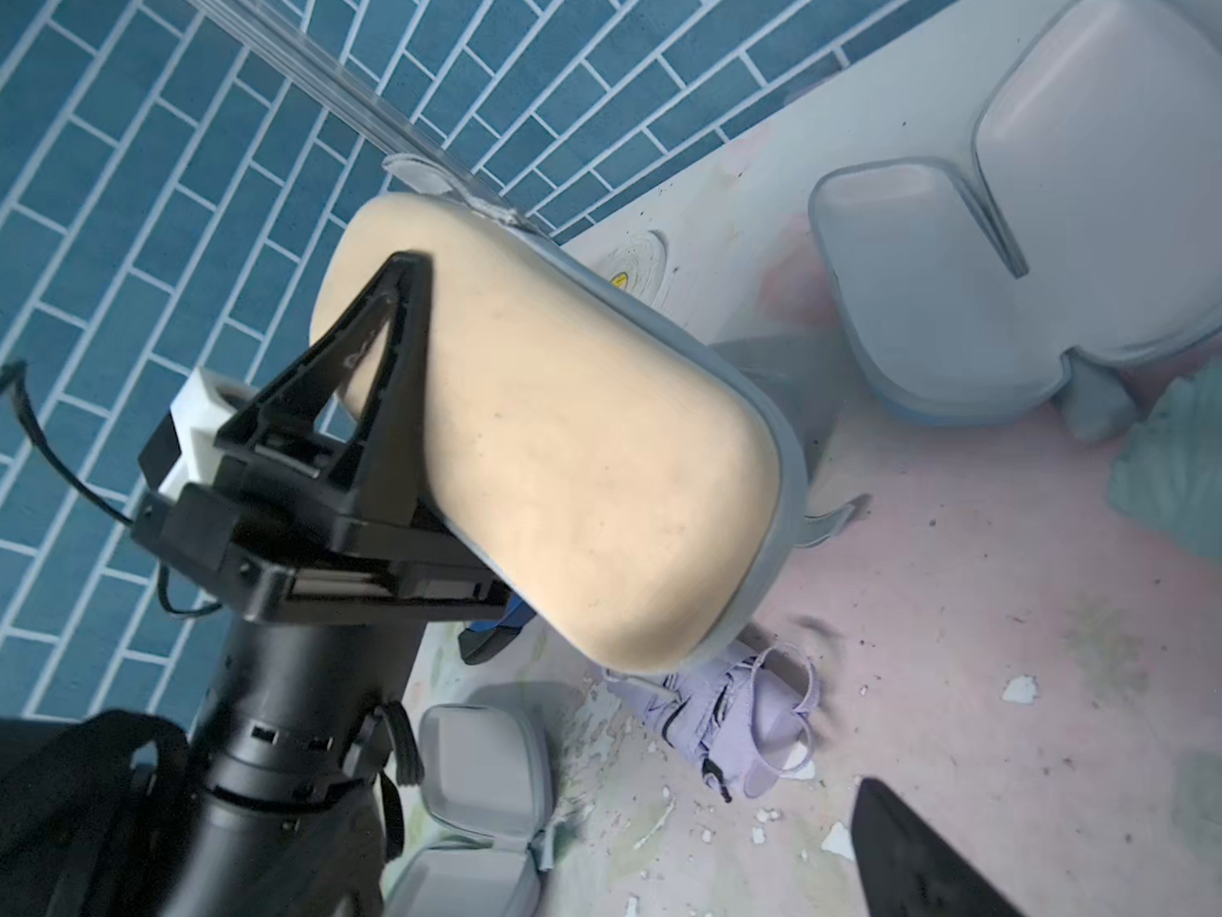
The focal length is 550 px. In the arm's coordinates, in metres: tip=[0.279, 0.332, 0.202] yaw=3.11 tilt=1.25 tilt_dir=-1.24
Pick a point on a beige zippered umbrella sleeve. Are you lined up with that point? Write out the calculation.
Beige zippered umbrella sleeve: at (576, 457)
Spot straight below the gripper: (995, 868)
Gap right in the image ≈ -0.001 m
Gap up in the image ≈ 0.068 m
Image right, in the arm's axes = (cos(yaw), sin(yaw)) = (cos(3.11), sin(3.11)) = (-1.000, 0.032)
Image up, in the arm's axes = (-sin(yaw), cos(yaw)) = (-0.032, -1.000)
Move = gap right × image right + gap up × image up = -0.001 × (-1.000, 0.032) + 0.068 × (-0.032, -1.000) = (-0.001, -0.068) m
New position = tip + move = (0.279, 0.332) + (-0.001, -0.068) = (0.278, 0.264) m
Length of the move = √((-0.001)² + (-0.068)²) = 0.068 m
Lined up (within 0.02 m)? 0.068 ≥ 0.02, so no
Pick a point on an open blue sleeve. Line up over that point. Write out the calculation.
Open blue sleeve: at (1084, 235)
Spot straight below the gripper: (995, 868)
Gap right in the image ≈ 0.124 m
Gap up in the image ≈ 0.225 m
Image right, in the arm's axes = (cos(yaw), sin(yaw)) = (cos(3.11), sin(3.11)) = (-1.000, 0.032)
Image up, in the arm's axes = (-sin(yaw), cos(yaw)) = (-0.032, -1.000)
Move = gap right × image right + gap up × image up = 0.124 × (-1.000, 0.032) + 0.225 × (-0.032, -1.000) = (-0.131, -0.221) m
New position = tip + move = (0.279, 0.332) + (-0.131, -0.221) = (0.148, 0.111) m
Length of the move = √((-0.131)² + (-0.221)²) = 0.257 m
Lined up before the move (within 0.02 m)? 0.257 ≥ 0.02, so no
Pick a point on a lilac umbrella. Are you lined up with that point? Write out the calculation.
Lilac umbrella: at (736, 721)
Spot straight below the gripper: (995, 868)
Gap right in the image ≈ -0.082 m
Gap up in the image ≈ 0.058 m
Image right, in the arm's axes = (cos(yaw), sin(yaw)) = (cos(3.11), sin(3.11)) = (-1.000, 0.032)
Image up, in the arm's axes = (-sin(yaw), cos(yaw)) = (-0.032, -1.000)
Move = gap right × image right + gap up × image up = -0.082 × (-1.000, 0.032) + 0.058 × (-0.032, -1.000) = (0.080, -0.061) m
New position = tip + move = (0.279, 0.332) + (0.080, -0.061) = (0.359, 0.271) m
Length of the move = √(0.080² + (-0.061)²) = 0.101 m
Lined up (within 0.02 m)? 0.101 ≥ 0.02, so no
